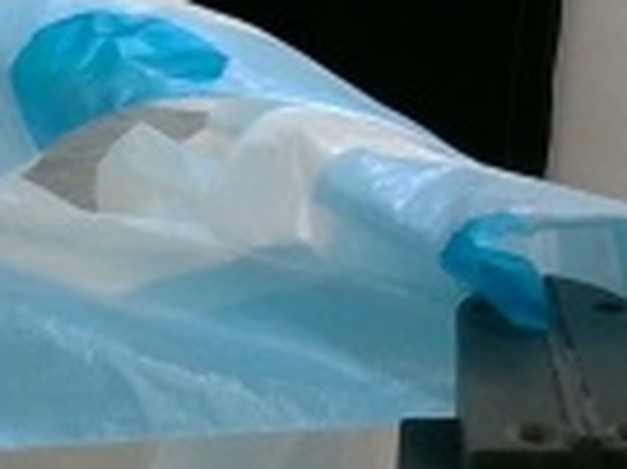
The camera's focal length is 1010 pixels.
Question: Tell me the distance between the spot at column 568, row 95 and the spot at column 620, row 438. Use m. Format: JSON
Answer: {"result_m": 1.951}

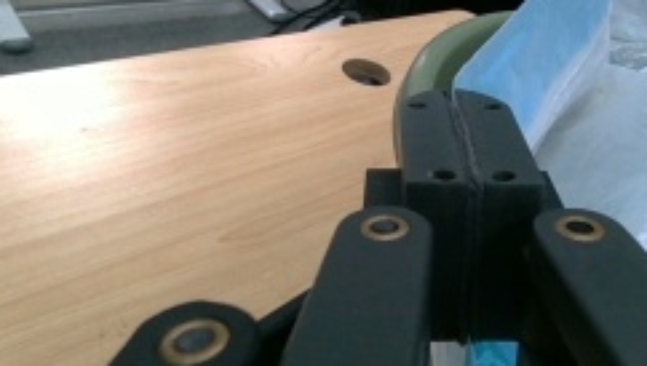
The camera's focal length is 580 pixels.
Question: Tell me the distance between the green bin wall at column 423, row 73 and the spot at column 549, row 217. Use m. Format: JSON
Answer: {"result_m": 0.105}

